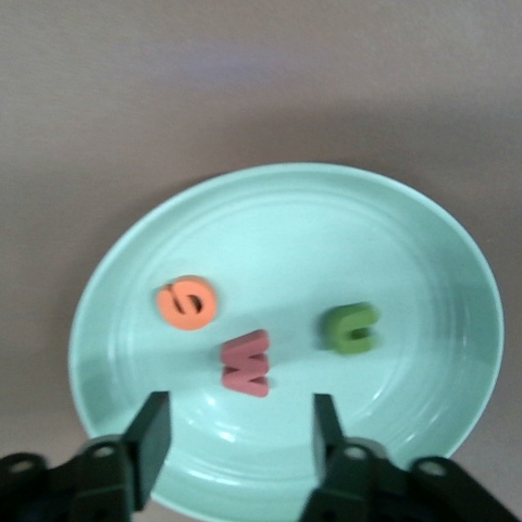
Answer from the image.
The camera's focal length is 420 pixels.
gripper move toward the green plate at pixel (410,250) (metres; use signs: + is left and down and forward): -0.075, -0.061, 0.036
